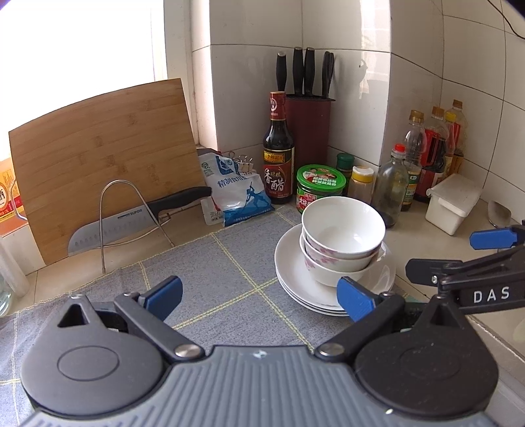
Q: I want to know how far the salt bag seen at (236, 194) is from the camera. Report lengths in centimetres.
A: 48.3 cm.
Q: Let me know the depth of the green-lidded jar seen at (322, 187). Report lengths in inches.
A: 17.9 in.
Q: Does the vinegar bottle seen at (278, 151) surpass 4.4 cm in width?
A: Yes.
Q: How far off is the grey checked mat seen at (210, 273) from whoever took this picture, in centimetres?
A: 38.0 cm.
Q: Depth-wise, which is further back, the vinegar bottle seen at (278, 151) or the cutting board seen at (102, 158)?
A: The vinegar bottle.
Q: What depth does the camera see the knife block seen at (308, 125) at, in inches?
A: 19.6 in.
